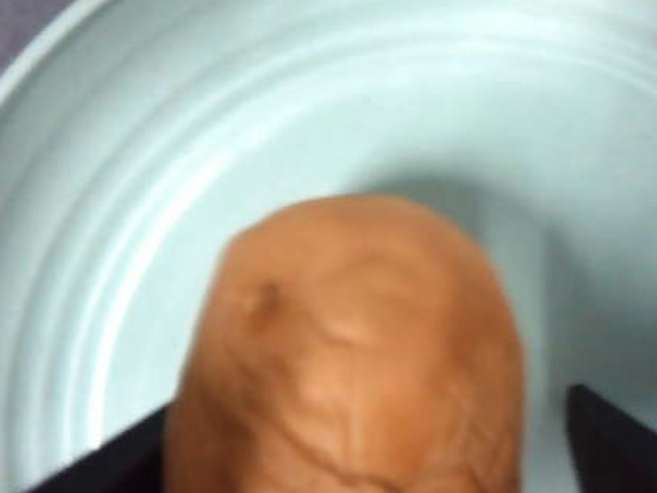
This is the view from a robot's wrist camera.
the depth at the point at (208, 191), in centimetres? 13.4 centimetres
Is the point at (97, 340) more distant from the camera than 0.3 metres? No
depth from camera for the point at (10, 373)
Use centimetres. 14.2 centimetres
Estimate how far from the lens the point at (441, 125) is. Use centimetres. 12.3 centimetres
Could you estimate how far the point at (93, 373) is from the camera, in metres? 0.141 metres
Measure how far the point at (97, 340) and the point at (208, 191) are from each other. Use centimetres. 3.6 centimetres
